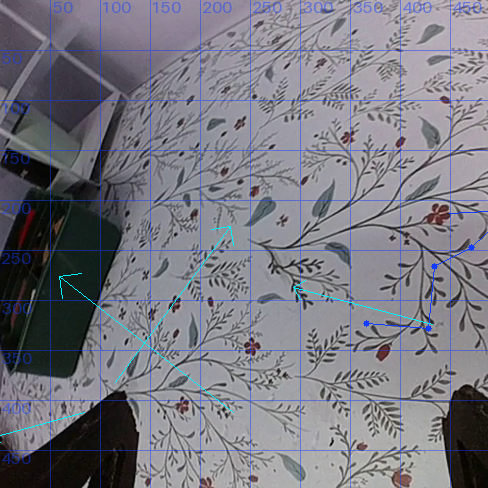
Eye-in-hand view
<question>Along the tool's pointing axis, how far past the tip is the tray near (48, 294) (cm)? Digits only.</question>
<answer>23.2</answer>
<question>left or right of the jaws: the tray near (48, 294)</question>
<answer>left</answer>
